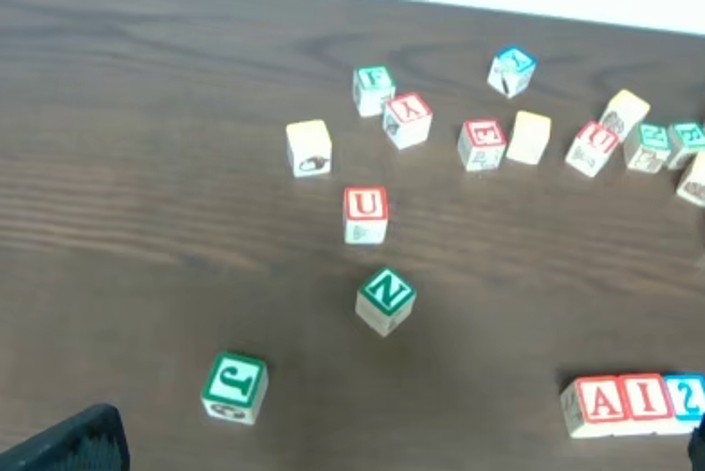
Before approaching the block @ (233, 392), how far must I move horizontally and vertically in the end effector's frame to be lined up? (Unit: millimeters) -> 99 millimeters to the left, 161 millimeters down.
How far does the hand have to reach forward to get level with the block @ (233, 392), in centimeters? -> Around 19.3 centimeters.
